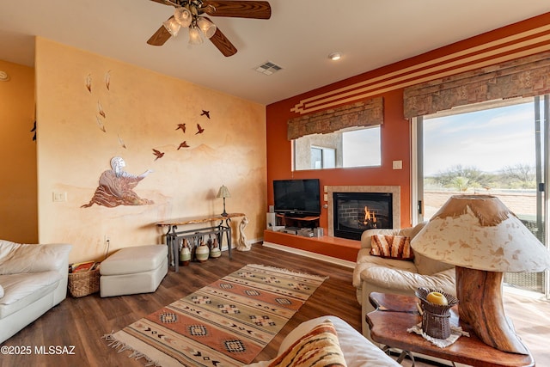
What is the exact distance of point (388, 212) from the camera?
3.26m

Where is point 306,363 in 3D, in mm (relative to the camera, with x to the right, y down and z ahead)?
(91, 521, 620)

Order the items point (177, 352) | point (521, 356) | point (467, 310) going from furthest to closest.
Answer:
point (177, 352) → point (467, 310) → point (521, 356)

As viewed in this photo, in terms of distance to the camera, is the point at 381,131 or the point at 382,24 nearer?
the point at 382,24

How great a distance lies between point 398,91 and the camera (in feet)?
10.4

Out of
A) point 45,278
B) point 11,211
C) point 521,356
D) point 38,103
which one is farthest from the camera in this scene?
point 11,211

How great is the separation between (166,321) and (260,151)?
3.62 meters

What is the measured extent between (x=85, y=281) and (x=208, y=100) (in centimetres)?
322

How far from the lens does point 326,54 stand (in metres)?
2.91

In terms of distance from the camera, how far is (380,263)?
2184 mm

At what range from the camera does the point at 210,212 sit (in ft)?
13.3

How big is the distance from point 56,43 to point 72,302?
3048 mm

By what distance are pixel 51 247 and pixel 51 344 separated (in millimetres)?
1011

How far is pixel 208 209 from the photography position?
402 centimetres

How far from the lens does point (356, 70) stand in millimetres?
3352

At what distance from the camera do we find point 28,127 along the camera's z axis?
329 cm

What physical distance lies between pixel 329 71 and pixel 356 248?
277cm

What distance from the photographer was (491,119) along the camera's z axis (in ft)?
8.43

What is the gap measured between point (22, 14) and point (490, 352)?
14.3ft

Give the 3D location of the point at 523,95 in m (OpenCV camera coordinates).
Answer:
(2.65, -0.93, 2.28)

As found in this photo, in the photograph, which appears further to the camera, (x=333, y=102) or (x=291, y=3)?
(x=333, y=102)

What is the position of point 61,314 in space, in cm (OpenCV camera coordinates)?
(-212, 130, 213)

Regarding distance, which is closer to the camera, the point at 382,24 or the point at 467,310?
the point at 467,310
